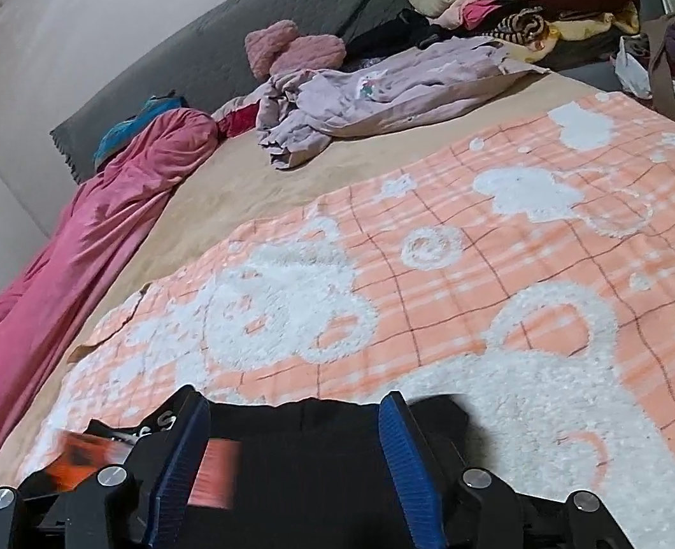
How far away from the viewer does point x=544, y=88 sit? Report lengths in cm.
56.9 cm from the camera.

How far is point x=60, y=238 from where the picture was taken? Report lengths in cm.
81.0 cm, roughly.

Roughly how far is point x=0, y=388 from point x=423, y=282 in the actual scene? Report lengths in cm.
Estimated: 75.3 cm.

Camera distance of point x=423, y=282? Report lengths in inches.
Around 13.1 in.

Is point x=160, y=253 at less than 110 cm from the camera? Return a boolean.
true

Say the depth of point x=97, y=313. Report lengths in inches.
About 27.8 in from the camera.

